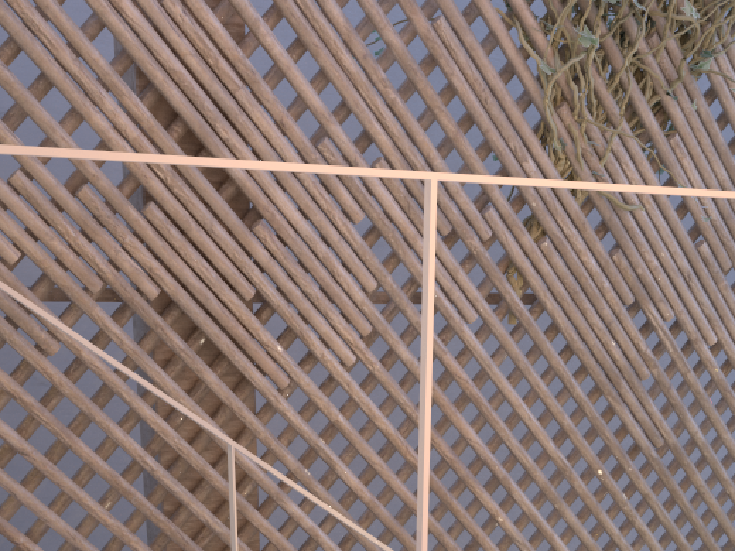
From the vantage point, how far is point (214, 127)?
2.78 meters

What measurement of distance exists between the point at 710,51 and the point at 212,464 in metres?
1.66

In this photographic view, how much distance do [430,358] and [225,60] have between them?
60.6 inches

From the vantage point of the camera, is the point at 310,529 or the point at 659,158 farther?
the point at 659,158

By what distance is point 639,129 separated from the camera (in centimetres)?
337

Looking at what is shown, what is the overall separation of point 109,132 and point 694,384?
1768mm

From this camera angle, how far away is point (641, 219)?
3.36 meters

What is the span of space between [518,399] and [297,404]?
146 cm

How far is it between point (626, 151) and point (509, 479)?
88 centimetres

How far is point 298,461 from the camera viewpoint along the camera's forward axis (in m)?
2.95

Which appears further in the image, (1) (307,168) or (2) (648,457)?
(2) (648,457)

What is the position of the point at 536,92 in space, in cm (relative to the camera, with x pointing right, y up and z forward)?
(41, 41, 317)

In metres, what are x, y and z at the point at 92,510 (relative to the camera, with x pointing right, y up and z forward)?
(-0.62, -0.50, 2.63)

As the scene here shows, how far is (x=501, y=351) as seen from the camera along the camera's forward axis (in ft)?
10.6

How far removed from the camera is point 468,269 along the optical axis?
3.16m

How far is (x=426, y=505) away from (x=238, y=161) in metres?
0.44

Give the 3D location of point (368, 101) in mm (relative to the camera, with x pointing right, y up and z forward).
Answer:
(6, 356, 2956)

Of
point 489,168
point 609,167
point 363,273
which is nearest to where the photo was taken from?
point 363,273

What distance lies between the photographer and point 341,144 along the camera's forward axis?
9.59 ft

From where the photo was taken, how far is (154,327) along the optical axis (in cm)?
271

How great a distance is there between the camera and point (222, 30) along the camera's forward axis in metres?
2.79

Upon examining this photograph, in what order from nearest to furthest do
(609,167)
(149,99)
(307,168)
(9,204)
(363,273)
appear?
(307,168) < (9,204) < (149,99) < (363,273) < (609,167)
